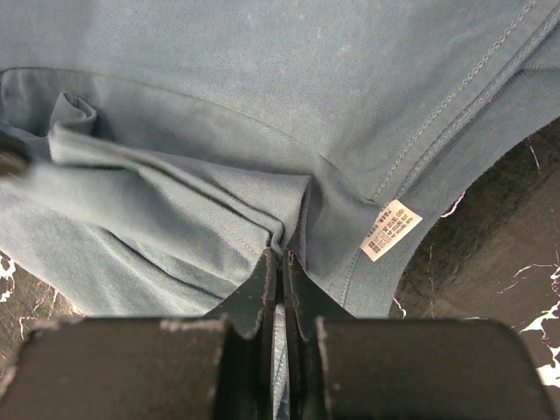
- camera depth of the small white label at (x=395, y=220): 14 centimetres
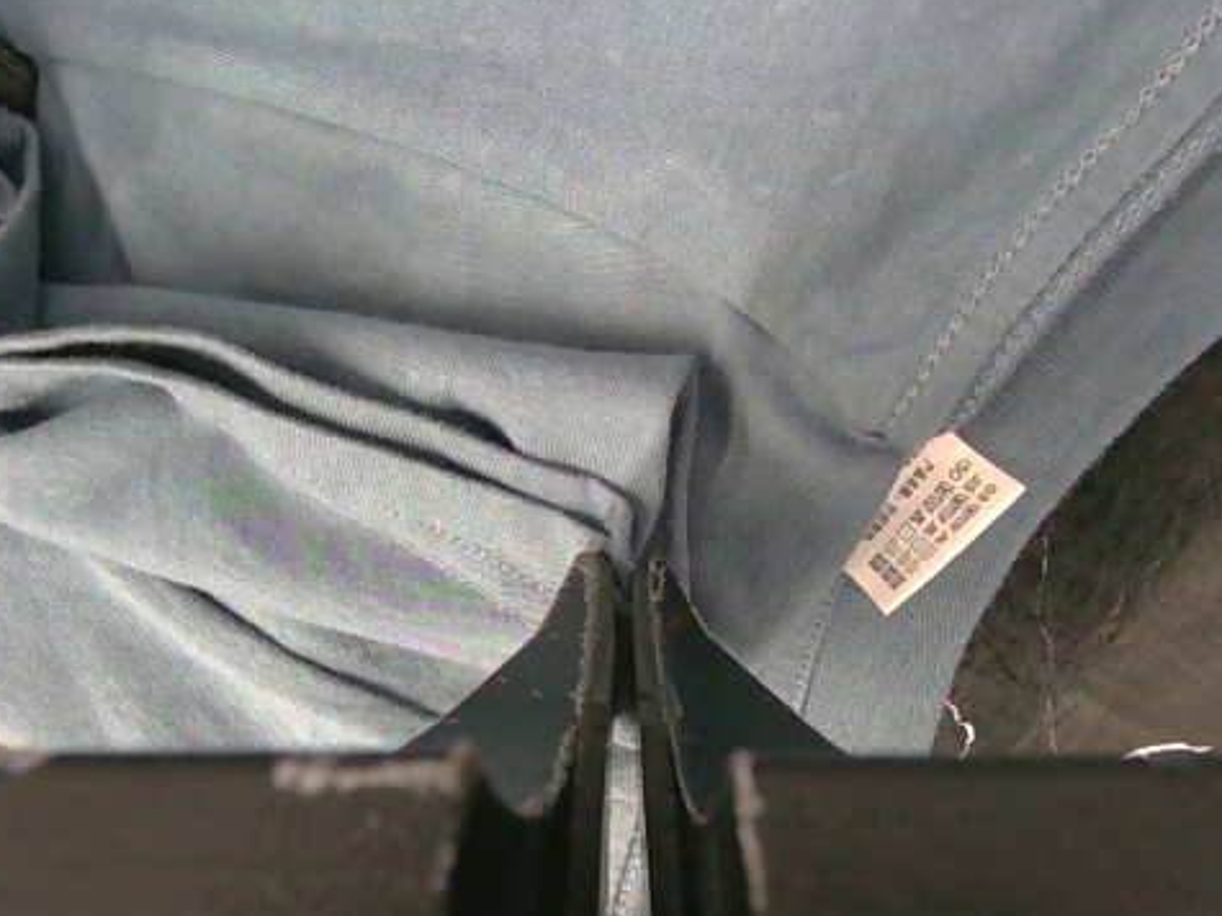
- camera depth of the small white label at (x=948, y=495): 15 centimetres
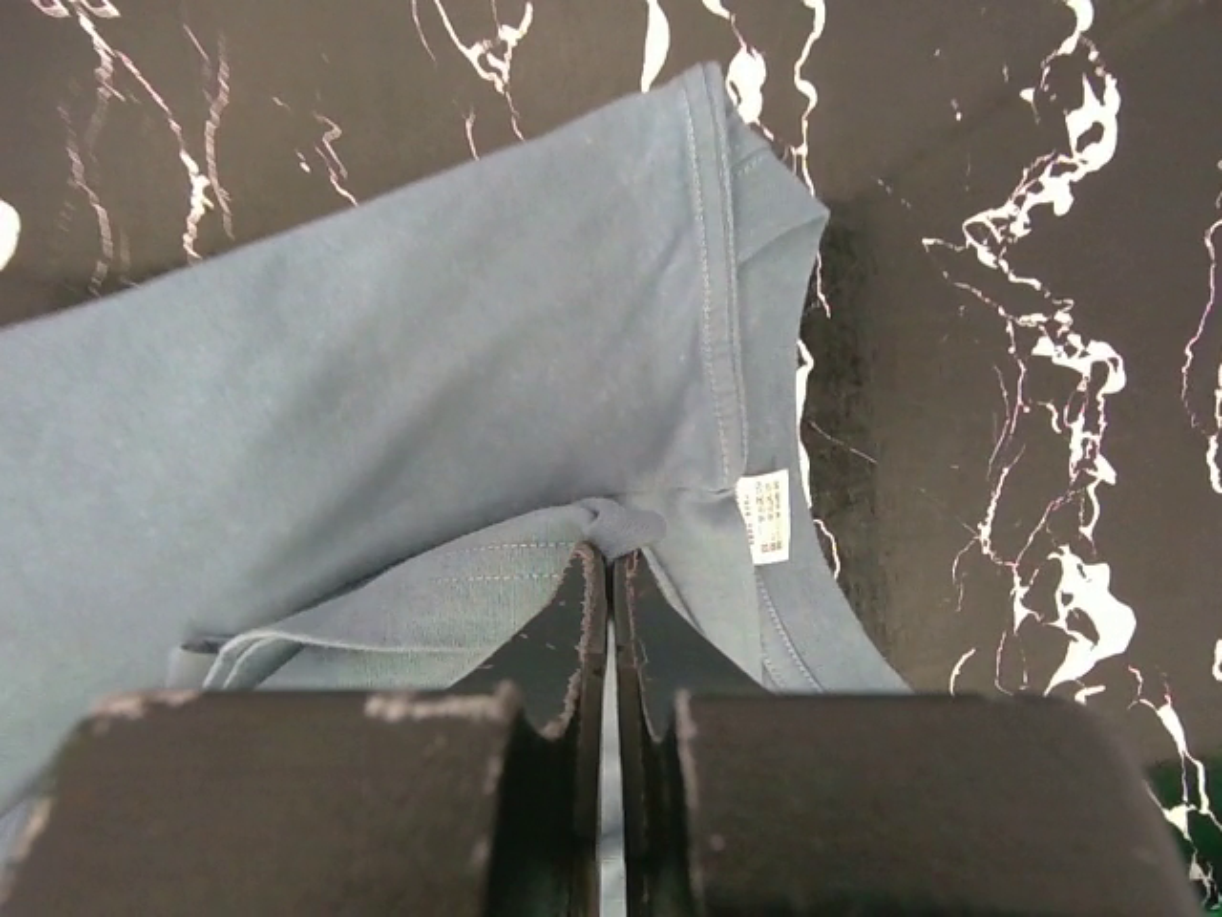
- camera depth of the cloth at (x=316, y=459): 21 centimetres
